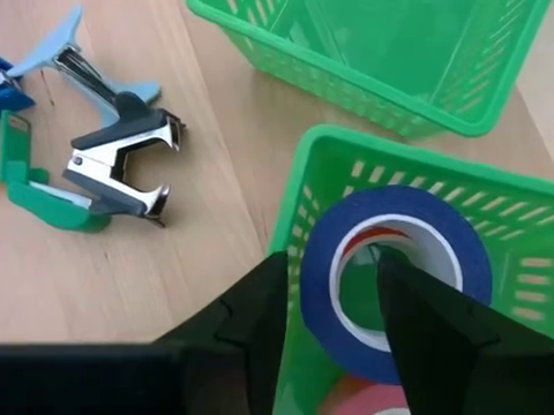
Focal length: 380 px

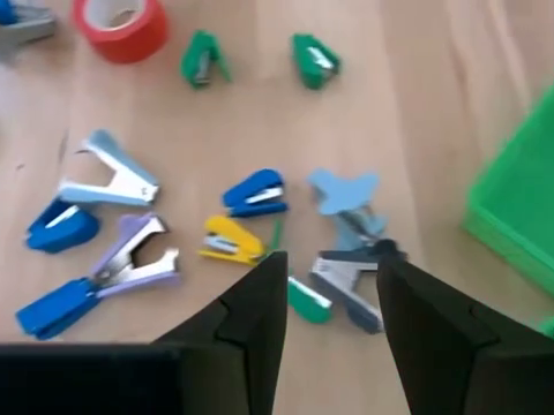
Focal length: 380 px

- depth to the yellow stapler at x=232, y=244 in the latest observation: 0.23 m.
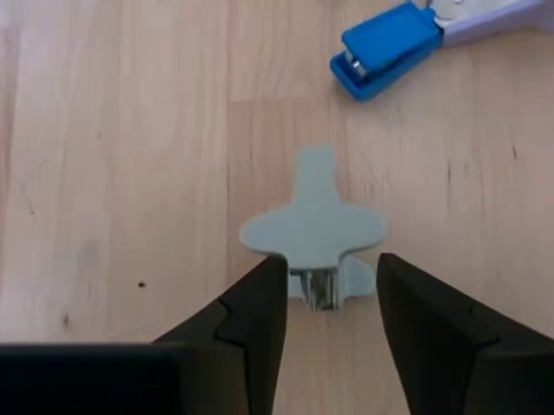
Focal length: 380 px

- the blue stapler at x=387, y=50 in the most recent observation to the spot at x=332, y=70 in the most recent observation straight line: 0.02 m.
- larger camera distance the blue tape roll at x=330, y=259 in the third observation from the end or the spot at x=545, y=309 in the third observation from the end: The spot at x=545, y=309 in the third observation from the end.
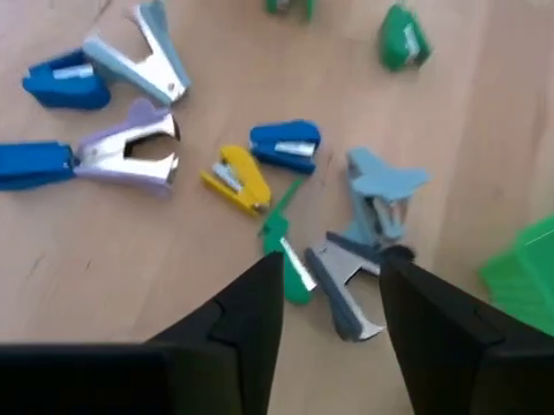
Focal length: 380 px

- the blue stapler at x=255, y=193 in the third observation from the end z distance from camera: 0.23 m.
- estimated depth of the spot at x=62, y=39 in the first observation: 0.14 m.
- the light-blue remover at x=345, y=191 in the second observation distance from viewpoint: 0.20 m.
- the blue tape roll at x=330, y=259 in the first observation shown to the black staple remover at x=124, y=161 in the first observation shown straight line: 0.11 m.
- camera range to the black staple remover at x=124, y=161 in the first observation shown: 0.17 m.
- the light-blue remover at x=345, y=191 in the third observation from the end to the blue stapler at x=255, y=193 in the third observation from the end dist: 0.06 m.
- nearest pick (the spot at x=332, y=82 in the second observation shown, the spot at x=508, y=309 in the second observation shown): The spot at x=508, y=309 in the second observation shown.
